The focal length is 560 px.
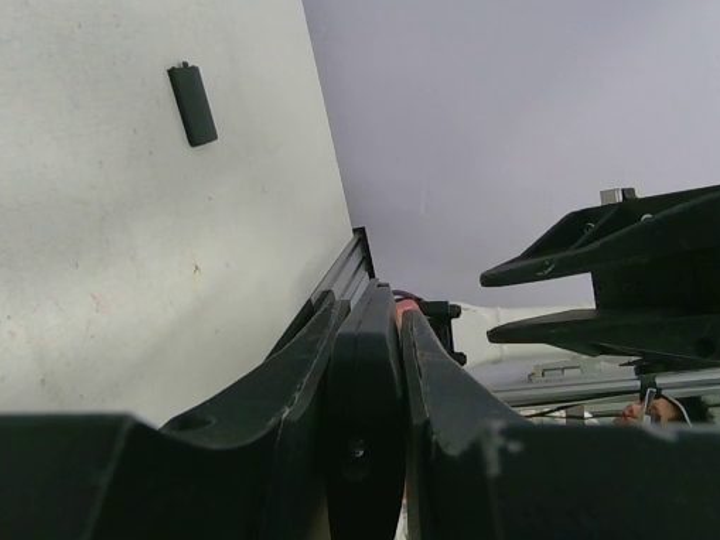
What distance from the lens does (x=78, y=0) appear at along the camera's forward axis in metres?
0.31

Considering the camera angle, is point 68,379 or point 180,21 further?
point 180,21

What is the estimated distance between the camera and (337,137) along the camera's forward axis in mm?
794

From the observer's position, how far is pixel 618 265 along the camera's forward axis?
0.698 ft

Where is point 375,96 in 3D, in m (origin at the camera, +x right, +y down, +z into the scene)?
(0.022, -0.240, 0.763)

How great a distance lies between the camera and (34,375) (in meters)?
0.26

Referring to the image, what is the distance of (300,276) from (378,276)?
0.922 ft

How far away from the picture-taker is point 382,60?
74.4cm

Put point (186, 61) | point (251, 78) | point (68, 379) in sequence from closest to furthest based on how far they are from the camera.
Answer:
point (68, 379), point (186, 61), point (251, 78)

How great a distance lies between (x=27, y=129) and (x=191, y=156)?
5.76 inches

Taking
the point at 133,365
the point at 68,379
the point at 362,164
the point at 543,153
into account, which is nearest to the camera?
the point at 68,379

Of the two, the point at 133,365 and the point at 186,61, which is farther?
the point at 186,61

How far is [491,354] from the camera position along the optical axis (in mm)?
522

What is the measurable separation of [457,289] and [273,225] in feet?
1.25

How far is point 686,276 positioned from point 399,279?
63.0 centimetres

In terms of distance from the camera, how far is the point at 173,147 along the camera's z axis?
1.272 ft

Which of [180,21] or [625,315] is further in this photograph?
[180,21]

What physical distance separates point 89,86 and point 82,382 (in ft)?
0.53

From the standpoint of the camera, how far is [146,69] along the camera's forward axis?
0.37 metres

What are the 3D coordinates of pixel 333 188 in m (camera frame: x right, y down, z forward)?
(-0.035, -0.108, 0.744)

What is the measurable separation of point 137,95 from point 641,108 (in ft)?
2.02

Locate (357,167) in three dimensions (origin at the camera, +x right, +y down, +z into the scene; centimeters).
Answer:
(-0.3, -14.8, 80.4)

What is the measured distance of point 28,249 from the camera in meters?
0.26
